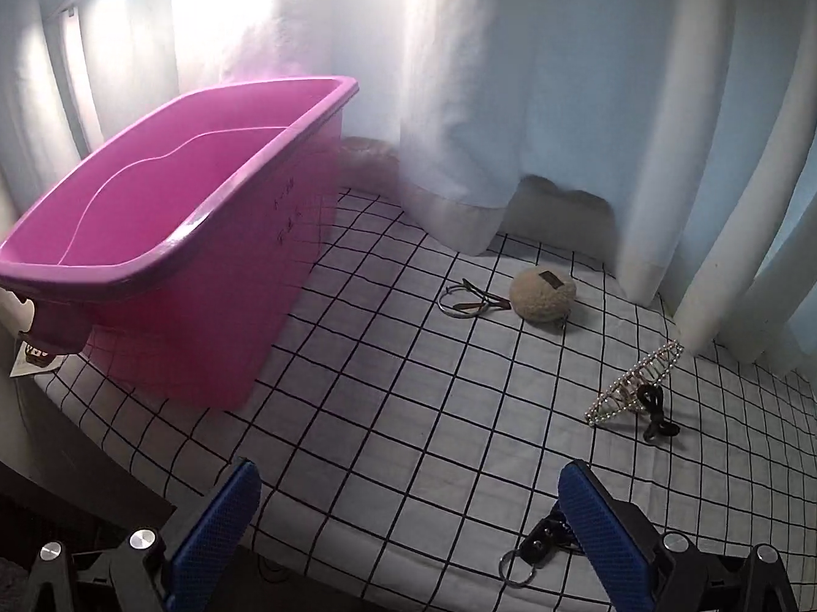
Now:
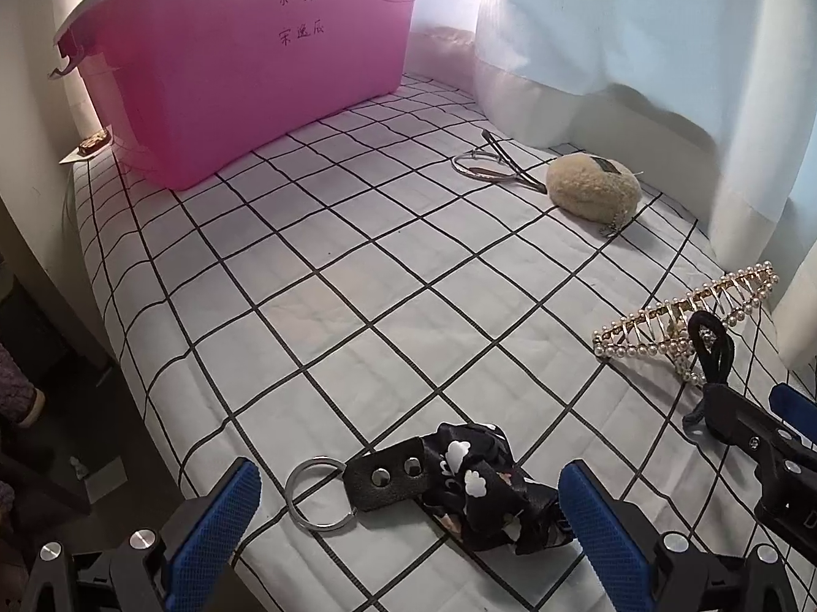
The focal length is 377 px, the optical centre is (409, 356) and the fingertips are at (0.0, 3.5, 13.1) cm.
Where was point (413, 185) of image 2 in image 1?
[430, 345]
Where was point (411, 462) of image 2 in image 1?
[545, 530]
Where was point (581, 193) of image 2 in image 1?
[543, 311]
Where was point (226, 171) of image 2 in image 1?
[265, 375]
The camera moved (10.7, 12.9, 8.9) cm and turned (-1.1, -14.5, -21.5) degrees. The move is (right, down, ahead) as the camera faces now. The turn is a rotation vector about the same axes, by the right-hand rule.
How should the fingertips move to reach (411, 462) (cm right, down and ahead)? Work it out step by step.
Match in image 1: (545, 530)
Lens distortion: too large to triangulate
Depth by eye ≈ 13.7 cm
Right of the camera = (x − centre x) × depth / focal length = (411 − 409) × 13.7 / 377 = 0.1 cm
Down from the camera = (y − centre y) × depth / focal length = (462 − 356) × 13.7 / 377 = 3.9 cm
Offset = (right, down, depth) − fingertips = (0.1, 3.9, 13.7) − (0.0, 3.5, 13.1) = (0.1, 0.4, 0.6) cm
If I closed now, would that point be between the fingertips? maybe
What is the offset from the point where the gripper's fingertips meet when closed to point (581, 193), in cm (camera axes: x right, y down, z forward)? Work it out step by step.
Match in image 1: (543, 311)
Lens distortion: too large to triangulate
Depth by eye ≈ 22.1 cm
Right of the camera ≈ 11.7 cm
Down from the camera ≈ -11.2 cm
Offset = (right, down, depth) − fingertips = (11.7, -11.2, 22.1) − (0.0, 3.5, 13.1) = (11.7, -14.7, 9.0) cm
If I closed now, would that point be between the fingertips? no
